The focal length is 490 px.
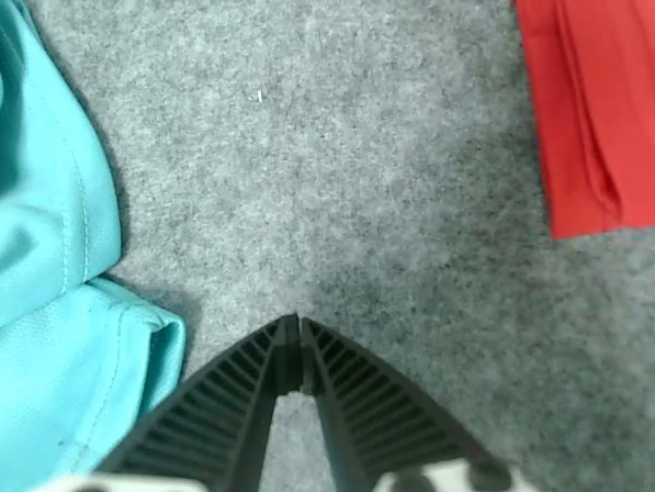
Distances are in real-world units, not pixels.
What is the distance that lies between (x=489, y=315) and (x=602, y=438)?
0.04 meters

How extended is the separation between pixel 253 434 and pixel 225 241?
7.6 cm

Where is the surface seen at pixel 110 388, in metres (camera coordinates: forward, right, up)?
(0.142, -0.062, -0.040)

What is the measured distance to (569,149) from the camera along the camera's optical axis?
13.7 cm

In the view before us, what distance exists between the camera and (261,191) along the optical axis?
15.5 centimetres

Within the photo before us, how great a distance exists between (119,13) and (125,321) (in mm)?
108

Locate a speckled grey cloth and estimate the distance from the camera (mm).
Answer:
(364, 143), 152 mm

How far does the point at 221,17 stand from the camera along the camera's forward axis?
0.17 metres

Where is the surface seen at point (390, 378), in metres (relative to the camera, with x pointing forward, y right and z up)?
(0.096, 0.012, -0.026)

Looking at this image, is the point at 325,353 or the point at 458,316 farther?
the point at 458,316

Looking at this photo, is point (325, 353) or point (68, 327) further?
point (68, 327)

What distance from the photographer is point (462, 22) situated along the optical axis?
15.3 centimetres

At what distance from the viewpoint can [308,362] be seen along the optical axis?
0.11m

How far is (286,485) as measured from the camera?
141mm

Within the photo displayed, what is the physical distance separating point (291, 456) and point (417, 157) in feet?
0.31

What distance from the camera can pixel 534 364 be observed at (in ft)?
0.44

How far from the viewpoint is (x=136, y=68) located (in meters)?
0.17

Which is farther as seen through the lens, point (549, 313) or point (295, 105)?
point (295, 105)
